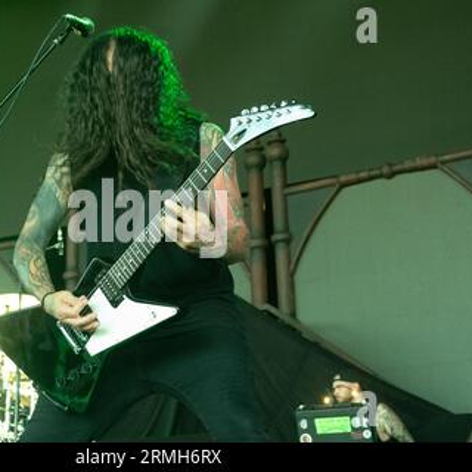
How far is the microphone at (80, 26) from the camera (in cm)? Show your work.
Edges: (63, 20), (95, 27)
Physical size across the view ≈ 8.6 cm
Size in the image = √((95 - 63)² + (27 - 20)²) = 33 px
Focal length ≈ 860 px
Depth = focal length × physical size / size in the image = 860 × 8.6 / 33 = 224.1 cm
